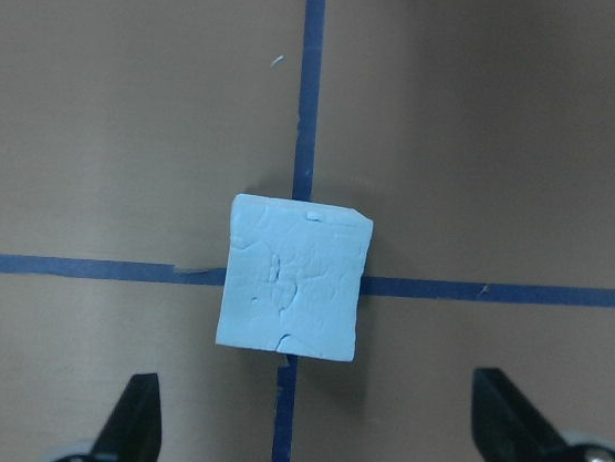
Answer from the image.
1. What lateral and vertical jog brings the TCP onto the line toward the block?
That's 0 inches to the left and 1 inch up.
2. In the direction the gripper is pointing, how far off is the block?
2 inches forward.
